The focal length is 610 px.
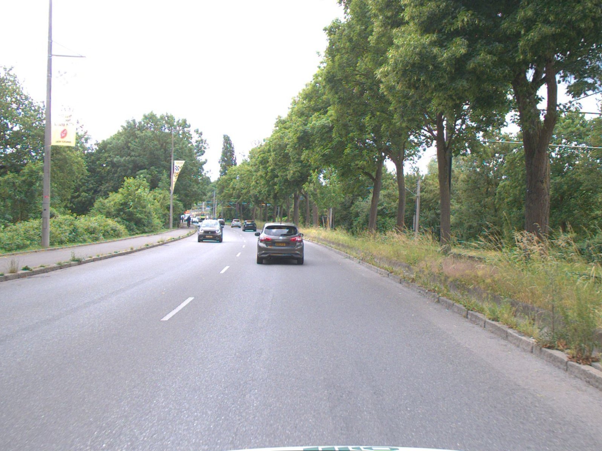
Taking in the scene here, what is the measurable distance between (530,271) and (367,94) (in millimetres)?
12110

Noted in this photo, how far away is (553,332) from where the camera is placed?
23.9 ft

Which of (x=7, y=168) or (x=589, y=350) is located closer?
(x=589, y=350)

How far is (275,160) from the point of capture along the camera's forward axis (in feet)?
215

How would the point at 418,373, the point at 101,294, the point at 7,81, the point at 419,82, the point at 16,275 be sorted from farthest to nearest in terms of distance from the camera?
the point at 7,81, the point at 16,275, the point at 101,294, the point at 419,82, the point at 418,373

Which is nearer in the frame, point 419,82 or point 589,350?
point 589,350

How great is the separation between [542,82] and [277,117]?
65.1 meters

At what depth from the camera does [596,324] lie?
6927 millimetres

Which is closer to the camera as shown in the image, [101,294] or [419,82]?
[419,82]

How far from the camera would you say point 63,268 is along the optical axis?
1905cm

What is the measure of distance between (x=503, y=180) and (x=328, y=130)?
32059 mm

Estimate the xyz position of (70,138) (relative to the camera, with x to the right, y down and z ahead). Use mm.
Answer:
(-9824, -3531, 26169)

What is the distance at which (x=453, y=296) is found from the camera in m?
11.6

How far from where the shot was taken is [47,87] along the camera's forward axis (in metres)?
25.3

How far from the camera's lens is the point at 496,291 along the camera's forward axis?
34.4 feet

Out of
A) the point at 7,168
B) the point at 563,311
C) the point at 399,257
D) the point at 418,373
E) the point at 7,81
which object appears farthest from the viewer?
the point at 7,168

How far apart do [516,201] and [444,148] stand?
92.0 feet

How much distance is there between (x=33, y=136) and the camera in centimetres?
5472

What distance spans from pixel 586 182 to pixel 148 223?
3412 cm

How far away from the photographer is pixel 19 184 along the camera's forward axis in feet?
164

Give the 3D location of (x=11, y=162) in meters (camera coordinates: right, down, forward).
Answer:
(-25.12, -5.25, 53.60)

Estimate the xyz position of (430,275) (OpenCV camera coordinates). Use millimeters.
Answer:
(2976, 1100, 13873)

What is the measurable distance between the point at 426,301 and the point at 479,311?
7.24 ft
